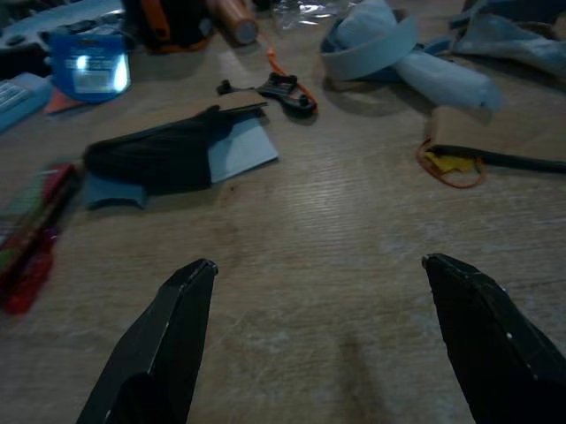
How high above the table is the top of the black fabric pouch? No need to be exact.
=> Roughly 34 millimeters
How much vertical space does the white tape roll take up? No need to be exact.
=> Roughly 41 millimeters
